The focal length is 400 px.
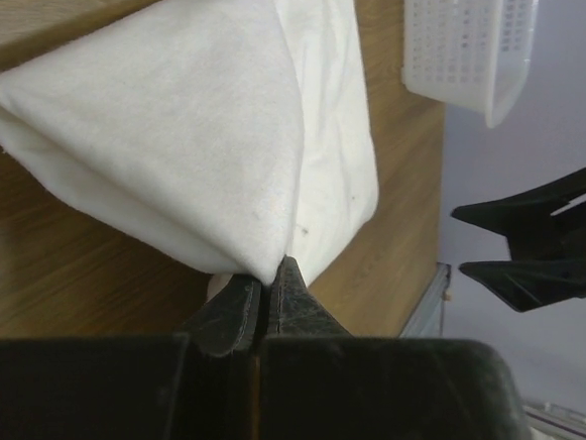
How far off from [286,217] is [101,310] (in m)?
0.123

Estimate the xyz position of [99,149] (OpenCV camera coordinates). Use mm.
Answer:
(-59, -21, 119)

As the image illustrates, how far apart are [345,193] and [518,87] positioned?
399 mm

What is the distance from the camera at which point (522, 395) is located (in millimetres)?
843

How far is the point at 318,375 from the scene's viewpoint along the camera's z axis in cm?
3.2

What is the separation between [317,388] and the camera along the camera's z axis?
1.24 inches

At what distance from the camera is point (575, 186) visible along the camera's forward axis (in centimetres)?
35.8

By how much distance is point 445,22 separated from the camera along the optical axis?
0.393 m

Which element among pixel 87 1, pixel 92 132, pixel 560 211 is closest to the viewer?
pixel 92 132

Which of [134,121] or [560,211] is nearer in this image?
[134,121]

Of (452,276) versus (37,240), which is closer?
(37,240)

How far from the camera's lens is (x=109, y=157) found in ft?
0.391

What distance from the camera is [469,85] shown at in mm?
397

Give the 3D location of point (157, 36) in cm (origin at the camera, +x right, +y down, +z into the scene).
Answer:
(-5.3, -7.2, 15.4)

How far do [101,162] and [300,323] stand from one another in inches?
3.17

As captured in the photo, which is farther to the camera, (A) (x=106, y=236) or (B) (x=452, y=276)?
(B) (x=452, y=276)

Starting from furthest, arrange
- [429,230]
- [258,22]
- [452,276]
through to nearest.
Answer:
[452,276], [429,230], [258,22]

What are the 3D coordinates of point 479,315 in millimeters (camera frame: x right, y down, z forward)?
(387, 198, 819)

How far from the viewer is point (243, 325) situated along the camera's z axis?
0.269 feet

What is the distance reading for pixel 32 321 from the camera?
16.8cm

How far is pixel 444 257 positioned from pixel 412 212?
0.895 feet

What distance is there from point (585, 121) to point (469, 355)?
0.691 m

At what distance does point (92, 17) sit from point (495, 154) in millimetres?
648
